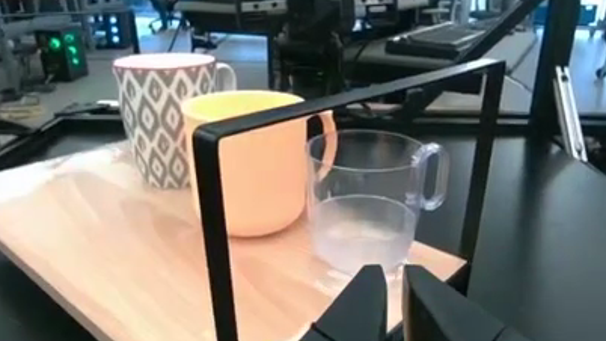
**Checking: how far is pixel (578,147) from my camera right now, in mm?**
642 mm

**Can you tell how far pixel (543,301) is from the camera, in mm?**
356 mm

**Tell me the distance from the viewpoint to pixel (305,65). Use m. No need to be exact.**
0.71 m

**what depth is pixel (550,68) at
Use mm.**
705 mm

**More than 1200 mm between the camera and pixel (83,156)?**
no

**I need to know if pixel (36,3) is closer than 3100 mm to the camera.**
no

